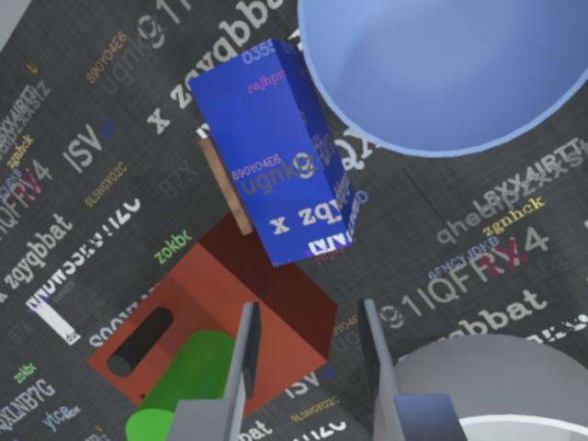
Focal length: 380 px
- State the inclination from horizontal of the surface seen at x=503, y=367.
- Approx. 89 degrees.
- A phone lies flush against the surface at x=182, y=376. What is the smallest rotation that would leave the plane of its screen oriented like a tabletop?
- Approx. 90 degrees.
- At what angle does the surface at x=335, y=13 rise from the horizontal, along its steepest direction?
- Approx. 48 degrees.
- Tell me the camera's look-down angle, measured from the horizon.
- Approx. 65 degrees.
